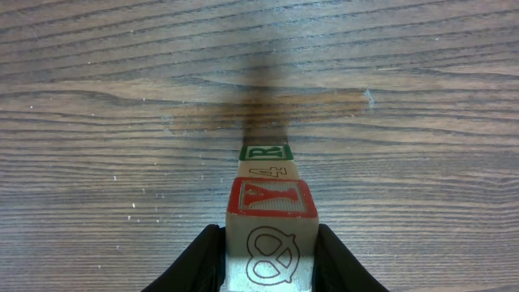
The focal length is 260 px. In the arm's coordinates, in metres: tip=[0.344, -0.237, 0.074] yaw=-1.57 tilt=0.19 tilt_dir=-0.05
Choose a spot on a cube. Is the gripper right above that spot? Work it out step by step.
Cube: pixel (271, 219)
Going straight down, the gripper lands at: (258, 240)
Offset right in the image ≈ 0.005 m
Offset up in the image ≈ 0.012 m
Image right, in the arm's axes = (cos(yaw), sin(yaw)) = (cos(-1.57), sin(-1.57)) = (0.001, -1.000)
Image up, in the arm's axes = (-sin(yaw), cos(yaw)) = (1.000, 0.001)
Move = offset right × image right + offset up × image up = 0.005 × (0.001, -1.000) + 0.012 × (1.000, 0.001) = (0.012, -0.005) m
Goal = tip + move = (0.344, -0.237) + (0.012, -0.005) = (0.356, -0.242) m
Length of the move = √(0.012² + (-0.005)²) = 0.013 m
Lined up (within 0.02 m)? 0.013 < 0.02, so yes
